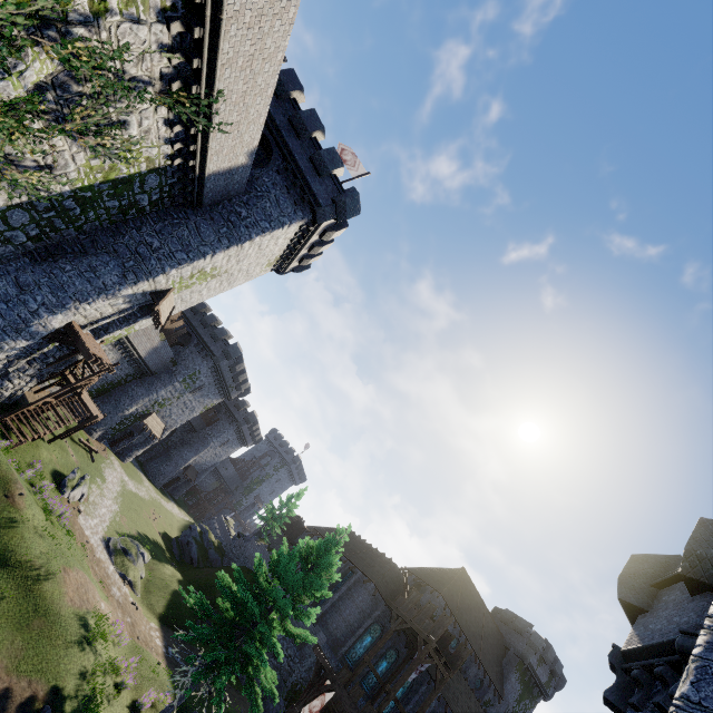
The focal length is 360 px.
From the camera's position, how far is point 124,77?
32.6 feet

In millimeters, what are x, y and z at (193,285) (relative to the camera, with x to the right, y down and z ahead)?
(-10279, -4456, 22453)

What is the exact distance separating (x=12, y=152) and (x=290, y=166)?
43.9 ft

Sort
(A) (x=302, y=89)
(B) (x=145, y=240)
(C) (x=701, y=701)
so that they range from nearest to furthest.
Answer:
(C) (x=701, y=701) → (B) (x=145, y=240) → (A) (x=302, y=89)

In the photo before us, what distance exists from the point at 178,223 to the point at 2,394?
548 inches

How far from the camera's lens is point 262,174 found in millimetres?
20875

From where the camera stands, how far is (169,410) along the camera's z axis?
1689 inches

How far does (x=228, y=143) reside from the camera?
15.2m

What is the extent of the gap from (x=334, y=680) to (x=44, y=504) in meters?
15.2

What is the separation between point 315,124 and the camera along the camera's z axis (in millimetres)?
21766

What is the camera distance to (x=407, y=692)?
33.0 m

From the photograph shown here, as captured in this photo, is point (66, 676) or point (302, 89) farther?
point (302, 89)

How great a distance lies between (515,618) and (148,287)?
58.2m

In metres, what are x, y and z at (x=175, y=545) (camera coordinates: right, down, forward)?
(-20.53, 21.42, 40.44)

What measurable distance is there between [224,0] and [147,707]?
2626 centimetres

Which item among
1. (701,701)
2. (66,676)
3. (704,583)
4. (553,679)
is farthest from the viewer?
(553,679)

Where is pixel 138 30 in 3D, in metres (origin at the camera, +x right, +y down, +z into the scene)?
(-5.78, -8.66, 9.47)

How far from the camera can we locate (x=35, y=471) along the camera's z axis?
20.1m

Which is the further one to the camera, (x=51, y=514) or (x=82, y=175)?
(x=51, y=514)

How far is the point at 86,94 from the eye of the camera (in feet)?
34.0

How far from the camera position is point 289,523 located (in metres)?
53.8

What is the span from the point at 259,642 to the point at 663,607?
49.2ft
